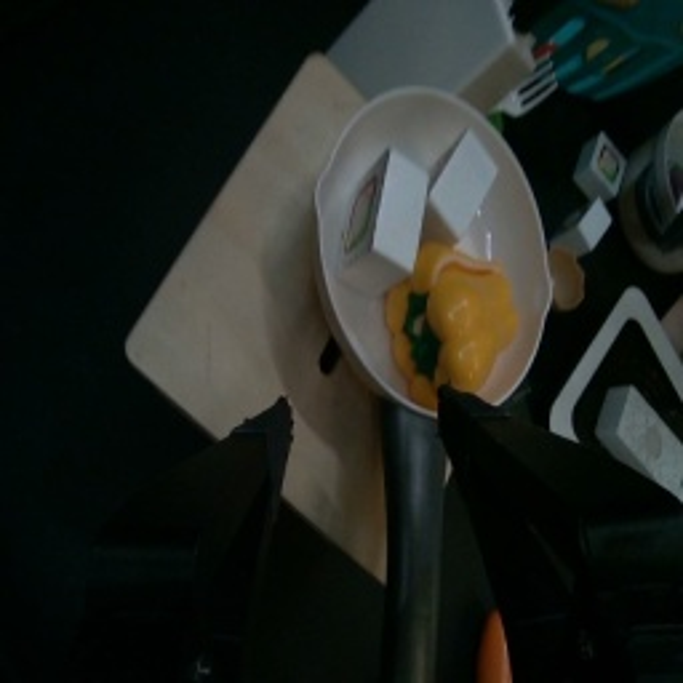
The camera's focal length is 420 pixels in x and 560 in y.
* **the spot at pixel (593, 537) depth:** 6.9 cm
